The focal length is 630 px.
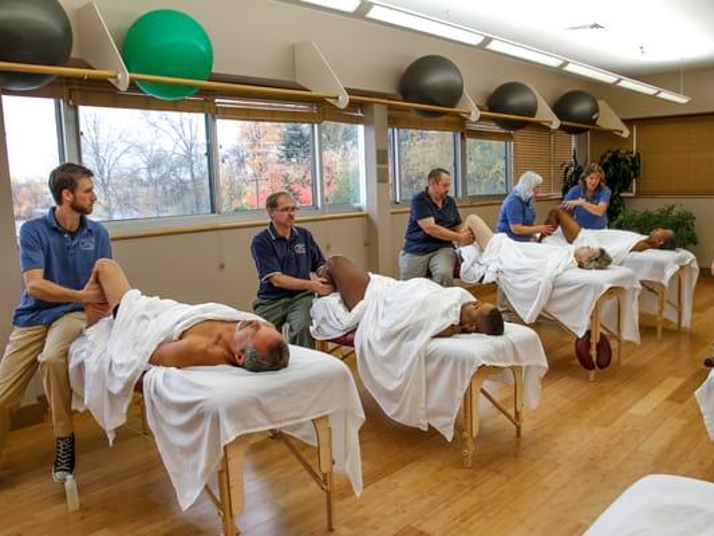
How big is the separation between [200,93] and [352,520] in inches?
120

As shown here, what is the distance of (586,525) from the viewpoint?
91.6 inches

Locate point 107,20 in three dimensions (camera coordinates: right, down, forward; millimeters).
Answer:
(-1408, -1397, 3557)

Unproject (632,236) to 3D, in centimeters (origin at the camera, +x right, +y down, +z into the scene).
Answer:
(214, -24, 487)

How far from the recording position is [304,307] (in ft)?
11.7

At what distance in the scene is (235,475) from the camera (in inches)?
81.1

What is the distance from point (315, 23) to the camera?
4.75 m

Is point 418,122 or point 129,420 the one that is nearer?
point 129,420

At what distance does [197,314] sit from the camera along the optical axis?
248cm

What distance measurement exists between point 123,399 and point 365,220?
3400 millimetres

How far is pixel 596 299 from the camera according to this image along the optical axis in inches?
151

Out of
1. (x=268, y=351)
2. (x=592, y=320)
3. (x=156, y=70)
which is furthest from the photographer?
(x=592, y=320)

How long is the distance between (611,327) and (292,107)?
9.39 feet

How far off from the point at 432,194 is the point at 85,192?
7.91 ft

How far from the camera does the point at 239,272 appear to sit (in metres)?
4.56

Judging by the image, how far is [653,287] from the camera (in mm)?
4918

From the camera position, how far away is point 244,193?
4784mm

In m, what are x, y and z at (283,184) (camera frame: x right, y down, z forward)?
(-0.60, -0.68, 5.08)

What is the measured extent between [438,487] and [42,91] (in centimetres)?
300

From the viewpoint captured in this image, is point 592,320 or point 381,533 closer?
point 381,533

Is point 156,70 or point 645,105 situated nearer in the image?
point 156,70

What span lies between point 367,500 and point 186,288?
2.19 m

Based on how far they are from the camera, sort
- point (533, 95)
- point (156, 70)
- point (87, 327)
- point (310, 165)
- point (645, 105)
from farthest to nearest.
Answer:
1. point (645, 105)
2. point (533, 95)
3. point (310, 165)
4. point (156, 70)
5. point (87, 327)
